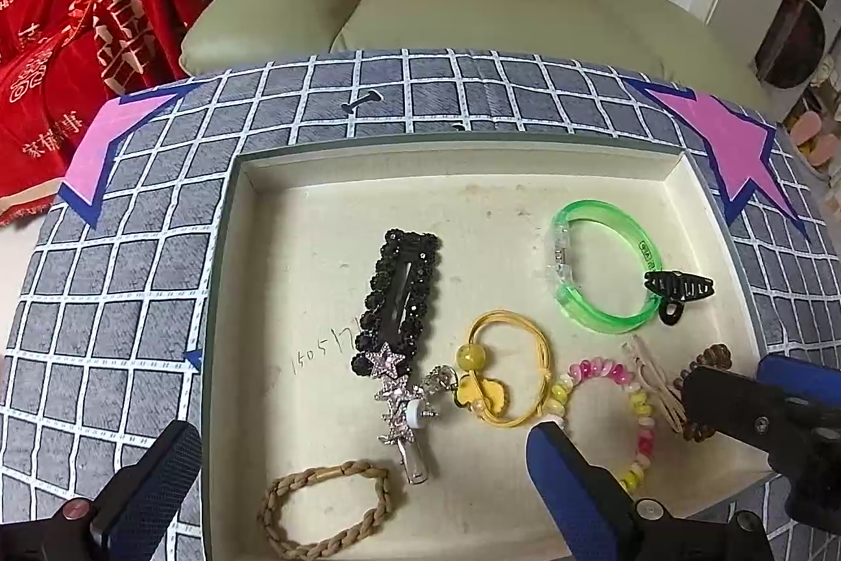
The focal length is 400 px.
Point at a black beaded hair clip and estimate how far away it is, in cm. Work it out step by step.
Pixel: (400, 286)
Edges: (366, 298), (426, 311)
Size in the image = √((426 - 366)² + (311 - 298)²) = 61 px
Physical size ≈ 3.0 cm
Depth = focal length · physical size / size in the image = 400 · 3.0 / 61 = 19.7 cm
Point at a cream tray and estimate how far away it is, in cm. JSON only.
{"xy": [306, 216], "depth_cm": 22.6}
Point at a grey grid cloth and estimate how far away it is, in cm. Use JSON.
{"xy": [111, 304], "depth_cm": 22.2}
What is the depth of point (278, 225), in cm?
22.6
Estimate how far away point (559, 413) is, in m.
0.169
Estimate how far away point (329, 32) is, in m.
0.461
